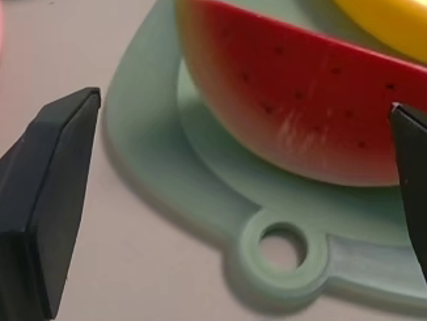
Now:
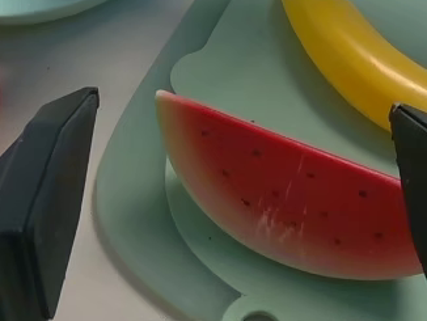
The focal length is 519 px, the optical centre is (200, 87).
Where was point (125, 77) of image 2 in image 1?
[132, 10]
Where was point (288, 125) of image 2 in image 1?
hidden
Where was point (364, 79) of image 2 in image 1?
[379, 0]
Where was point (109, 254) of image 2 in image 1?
[122, 175]
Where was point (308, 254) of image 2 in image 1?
[330, 161]
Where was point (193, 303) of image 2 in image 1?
[211, 217]
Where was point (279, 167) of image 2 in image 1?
[303, 63]
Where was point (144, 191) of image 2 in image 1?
[157, 114]
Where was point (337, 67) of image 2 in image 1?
out of view
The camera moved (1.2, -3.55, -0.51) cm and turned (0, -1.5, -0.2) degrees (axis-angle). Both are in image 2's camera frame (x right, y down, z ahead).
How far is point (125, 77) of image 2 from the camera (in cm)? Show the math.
Match in image 1: (132, 10)
Lens distortion: small
Without the rotation = (132, 10) rotated by (0, 1.5, 0.2) degrees = (146, 10)
Shift in y = 10 - 77 = -67 px
Pixels from centre = 10 - 87 = -77 px
Depth = (focal length * move down - pixels from centre * move ahead) / shift = (519 * (-3.55) - (-77) * (-0.51)) / (-67) = (-1842.45 - 39.27) / (-67) = -1881.72 / (-67) = 28.1 cm
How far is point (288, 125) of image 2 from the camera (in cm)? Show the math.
Match in image 1: hidden, so can't triangulate
Depth by eye: about 25.3 cm
